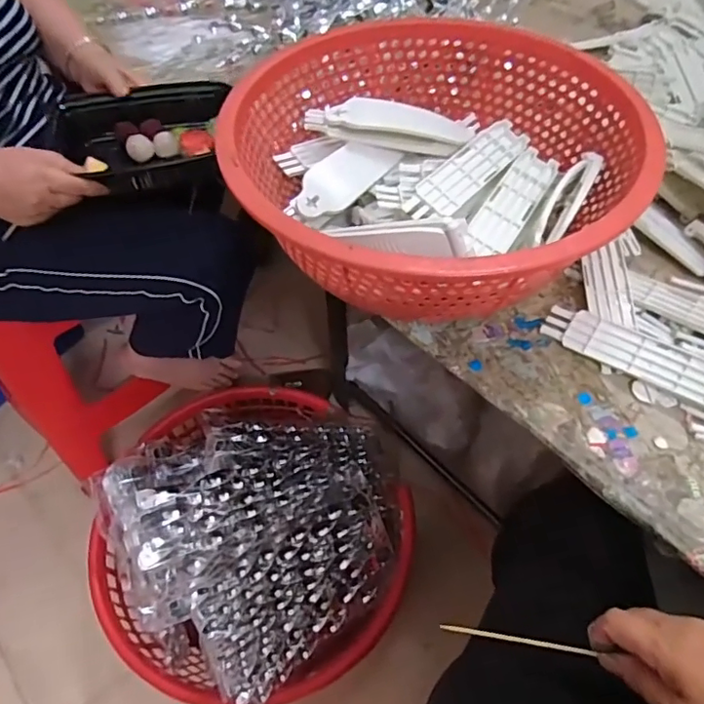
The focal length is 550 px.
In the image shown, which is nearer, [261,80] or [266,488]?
[261,80]

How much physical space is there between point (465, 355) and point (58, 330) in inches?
27.31

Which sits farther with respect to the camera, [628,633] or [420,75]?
[420,75]

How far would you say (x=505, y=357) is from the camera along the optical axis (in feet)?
1.674

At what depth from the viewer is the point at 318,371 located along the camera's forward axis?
128.5 centimetres

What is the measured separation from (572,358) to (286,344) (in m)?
1.007

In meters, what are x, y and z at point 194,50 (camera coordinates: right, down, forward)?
(-0.259, -0.495, 0.900)

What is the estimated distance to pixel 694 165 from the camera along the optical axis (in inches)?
22.88

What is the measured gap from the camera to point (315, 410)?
1.020 metres

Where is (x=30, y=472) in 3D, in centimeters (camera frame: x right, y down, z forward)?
(-72.7, 27.2, 124.1)

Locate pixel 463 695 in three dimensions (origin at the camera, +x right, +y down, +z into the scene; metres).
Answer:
(0.084, 0.258, 0.411)

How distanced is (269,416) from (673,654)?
0.790 metres

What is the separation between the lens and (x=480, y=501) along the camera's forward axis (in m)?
1.014

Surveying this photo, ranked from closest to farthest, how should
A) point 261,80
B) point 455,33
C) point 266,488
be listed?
point 261,80, point 455,33, point 266,488

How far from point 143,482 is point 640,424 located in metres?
0.701

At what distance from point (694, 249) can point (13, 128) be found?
83.1 cm

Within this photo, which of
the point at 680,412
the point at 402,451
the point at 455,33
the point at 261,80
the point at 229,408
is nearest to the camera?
the point at 680,412

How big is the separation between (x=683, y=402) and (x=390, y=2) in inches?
27.72

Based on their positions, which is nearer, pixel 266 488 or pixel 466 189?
pixel 466 189

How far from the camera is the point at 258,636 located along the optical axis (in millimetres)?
740

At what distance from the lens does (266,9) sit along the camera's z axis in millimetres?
956

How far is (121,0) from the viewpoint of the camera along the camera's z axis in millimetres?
1062

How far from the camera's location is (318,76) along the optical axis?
0.615m
